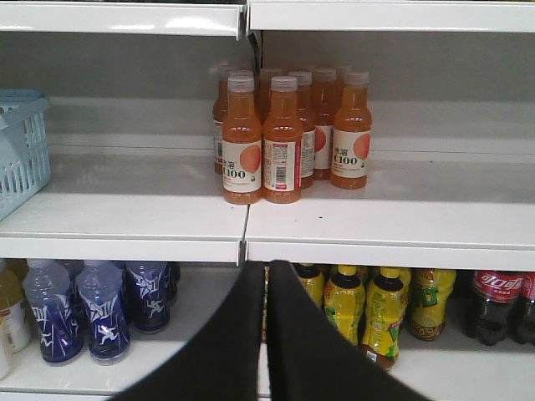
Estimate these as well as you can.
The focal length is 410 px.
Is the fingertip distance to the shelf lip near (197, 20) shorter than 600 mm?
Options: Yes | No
Yes

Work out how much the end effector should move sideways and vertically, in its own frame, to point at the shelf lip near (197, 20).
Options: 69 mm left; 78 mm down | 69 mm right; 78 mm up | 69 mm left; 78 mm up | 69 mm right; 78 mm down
69 mm left; 78 mm up

